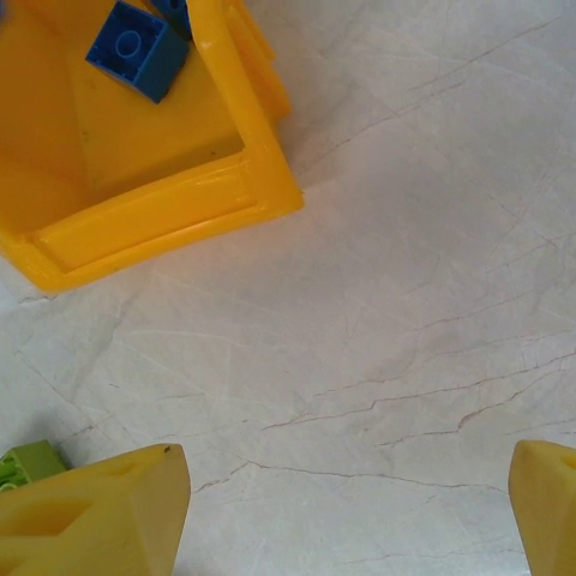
Scanning the image from left to right, would you reach the green lego @ [16, 466] before or after the gripper?
Answer: Before.
To move the green lego @ [16, 466] away from the middle of the image, do I slide it left or right?
Answer: Left.
